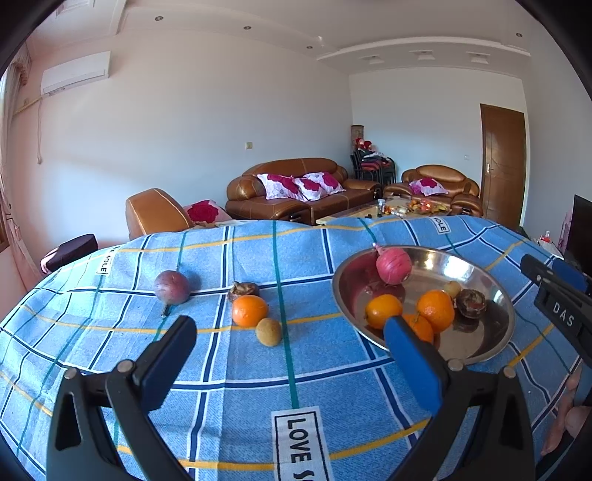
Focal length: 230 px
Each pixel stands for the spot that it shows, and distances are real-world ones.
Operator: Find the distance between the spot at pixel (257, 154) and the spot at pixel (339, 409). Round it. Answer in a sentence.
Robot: The 3D distance between the spot at pixel (257, 154) and the spot at pixel (339, 409) comes to 3.0 m.
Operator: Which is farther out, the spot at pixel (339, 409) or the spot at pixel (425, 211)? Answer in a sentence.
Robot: Comparing how far the spot at pixel (339, 409) and the spot at pixel (425, 211) are from the camera, the farther is the spot at pixel (425, 211).
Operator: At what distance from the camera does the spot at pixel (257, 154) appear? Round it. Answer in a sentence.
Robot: From the viewpoint of this photo, the spot at pixel (257, 154) is 2.8 m away.
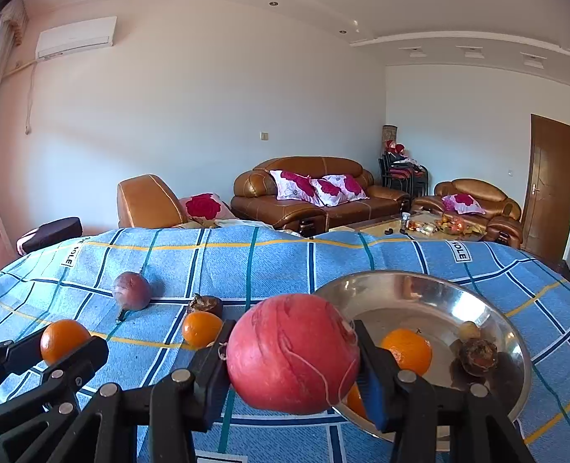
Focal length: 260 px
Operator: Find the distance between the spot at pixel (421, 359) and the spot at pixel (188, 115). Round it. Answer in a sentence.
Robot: The 3D distance between the spot at pixel (421, 359) and the spot at pixel (188, 115) comes to 2.7 m.
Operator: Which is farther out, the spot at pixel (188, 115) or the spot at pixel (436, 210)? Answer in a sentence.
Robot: Comparing how far the spot at pixel (188, 115) and the spot at pixel (436, 210) are from the camera, the farther is the spot at pixel (436, 210).
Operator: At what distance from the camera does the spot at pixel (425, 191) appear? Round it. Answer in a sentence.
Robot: From the viewpoint of this photo, the spot at pixel (425, 191) is 3.7 m away.
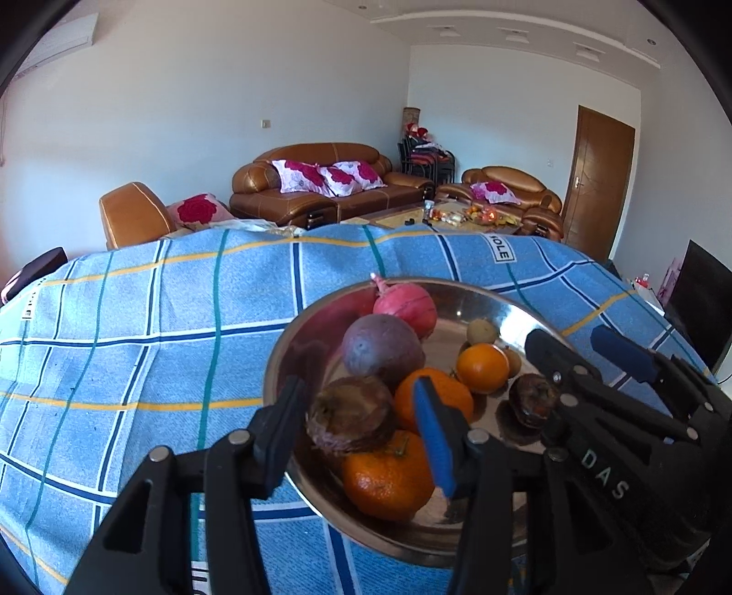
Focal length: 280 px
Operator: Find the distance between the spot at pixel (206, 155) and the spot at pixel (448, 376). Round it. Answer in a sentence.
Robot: The 3D distance between the spot at pixel (206, 155) and the spot at pixel (448, 376) comes to 2.6 m.
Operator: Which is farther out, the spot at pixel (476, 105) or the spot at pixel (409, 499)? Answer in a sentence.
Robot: Comparing how far the spot at pixel (476, 105) and the spot at pixel (409, 499) are from the camera, the farther is the spot at pixel (476, 105).
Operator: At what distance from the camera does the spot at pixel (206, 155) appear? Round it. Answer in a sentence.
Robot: From the viewpoint of this photo, the spot at pixel (206, 155) is 1.9 m away.
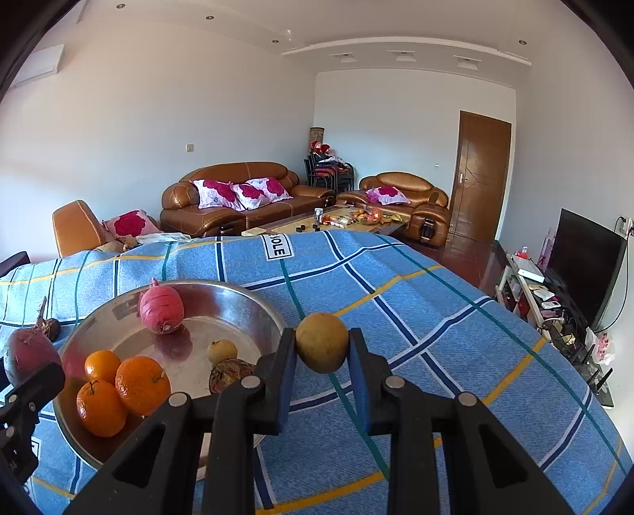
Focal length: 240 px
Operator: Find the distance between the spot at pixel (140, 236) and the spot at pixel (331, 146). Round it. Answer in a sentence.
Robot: The 3D distance between the spot at pixel (140, 236) and the spot at pixel (331, 146) comes to 3.6 m.
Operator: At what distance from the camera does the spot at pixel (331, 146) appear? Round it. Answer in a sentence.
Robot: From the viewpoint of this photo, the spot at pixel (331, 146) is 4.0 m away.
